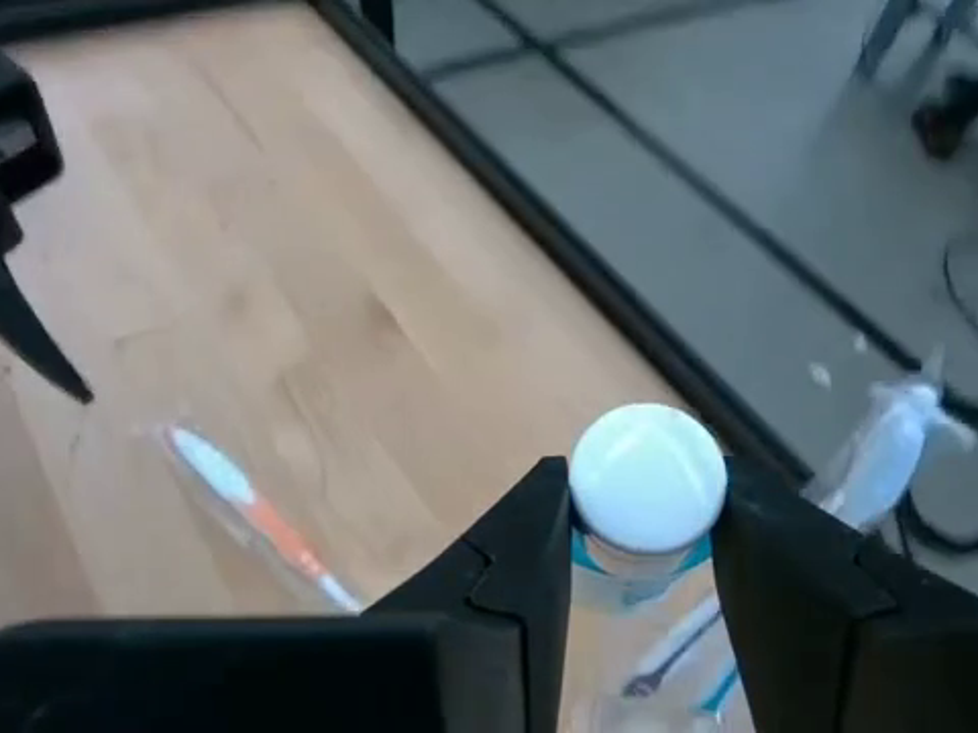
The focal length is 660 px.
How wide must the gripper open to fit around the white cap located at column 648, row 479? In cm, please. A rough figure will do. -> 2
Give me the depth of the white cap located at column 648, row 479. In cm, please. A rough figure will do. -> 9
